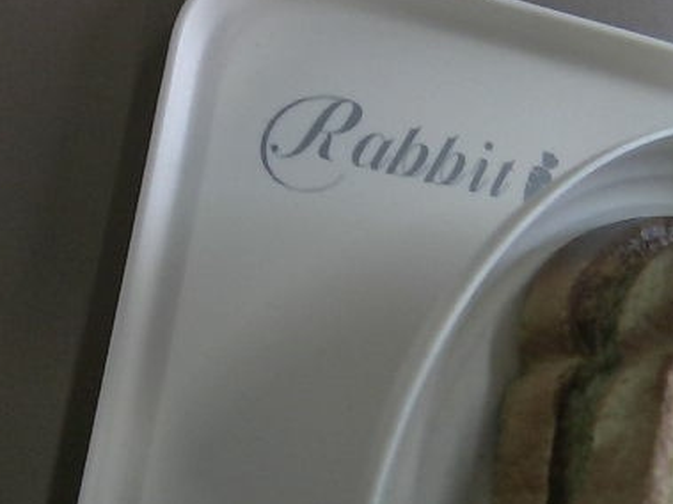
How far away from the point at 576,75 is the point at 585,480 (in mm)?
134

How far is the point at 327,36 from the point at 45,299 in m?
0.106

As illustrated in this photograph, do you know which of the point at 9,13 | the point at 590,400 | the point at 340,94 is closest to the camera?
the point at 590,400

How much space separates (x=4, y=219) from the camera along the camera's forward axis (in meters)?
0.209

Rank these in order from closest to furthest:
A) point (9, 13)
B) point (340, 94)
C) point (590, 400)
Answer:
point (590, 400) < point (9, 13) < point (340, 94)

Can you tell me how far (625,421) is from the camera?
17.1 centimetres

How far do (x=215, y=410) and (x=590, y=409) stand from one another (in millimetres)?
96

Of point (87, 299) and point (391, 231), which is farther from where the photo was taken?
point (391, 231)

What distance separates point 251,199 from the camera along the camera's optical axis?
226 mm

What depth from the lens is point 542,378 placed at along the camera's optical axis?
193 millimetres

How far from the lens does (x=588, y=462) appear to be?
6.90 inches

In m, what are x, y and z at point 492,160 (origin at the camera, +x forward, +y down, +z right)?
(0.249, -0.027, 0.047)

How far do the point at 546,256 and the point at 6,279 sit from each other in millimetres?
136

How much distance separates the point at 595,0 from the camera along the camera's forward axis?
0.263 meters

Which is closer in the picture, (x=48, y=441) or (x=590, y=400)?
(x=590, y=400)

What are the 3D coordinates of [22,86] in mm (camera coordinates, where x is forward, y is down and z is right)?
(210, -44, -83)

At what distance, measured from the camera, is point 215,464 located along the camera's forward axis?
0.728ft

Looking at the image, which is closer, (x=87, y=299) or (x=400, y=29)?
(x=87, y=299)

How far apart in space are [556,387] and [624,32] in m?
0.129

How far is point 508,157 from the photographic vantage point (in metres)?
0.251

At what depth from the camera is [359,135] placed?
23.6 cm

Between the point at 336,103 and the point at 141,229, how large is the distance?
6.6 cm

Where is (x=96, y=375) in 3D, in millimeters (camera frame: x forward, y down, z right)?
(214, 32, -62)
